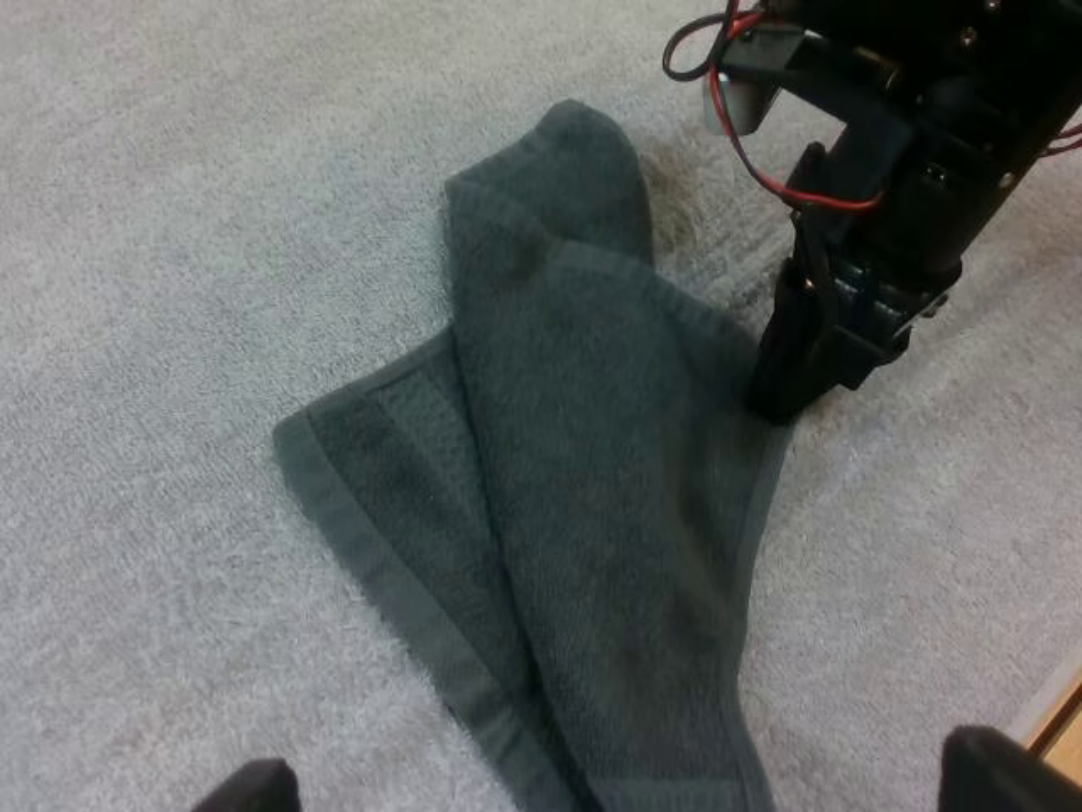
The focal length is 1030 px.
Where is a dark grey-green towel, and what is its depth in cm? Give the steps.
Position in the image: (543, 491)
Endpoints: (405, 637), (740, 402)
Apparent size = sqrt((740 - 405)^2 + (637 - 402)^2) = 409 px
Actual size: about 15.2 cm
Depth = focal length * actual size / apparent size = 1030 * 15.2 / 409 = 38.3 cm
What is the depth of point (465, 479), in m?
0.359
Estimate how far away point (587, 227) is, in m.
0.417
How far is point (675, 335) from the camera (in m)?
0.399
